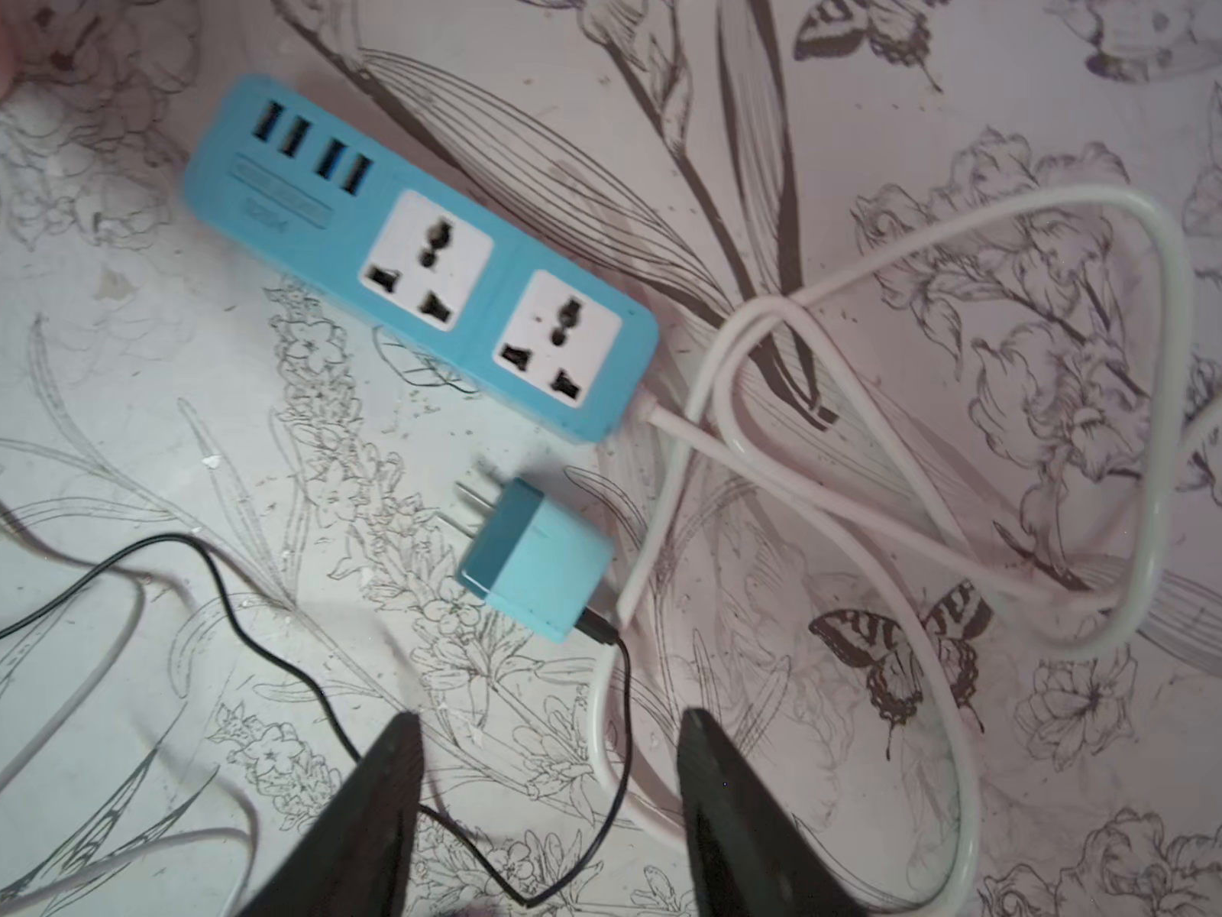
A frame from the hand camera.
Going from the teal charger plug seen at (535, 562) to the USB port seen at (276, 109) in camera left/right, up/down and forward/back terms: 8.4cm left, 13.9cm up and 1.2cm back.
For the blue power strip to get to the teal charger plug, it must be dragged across the image to the right.
The answer for where the teal charger plug is vertically in the image relative to the blue power strip is down.
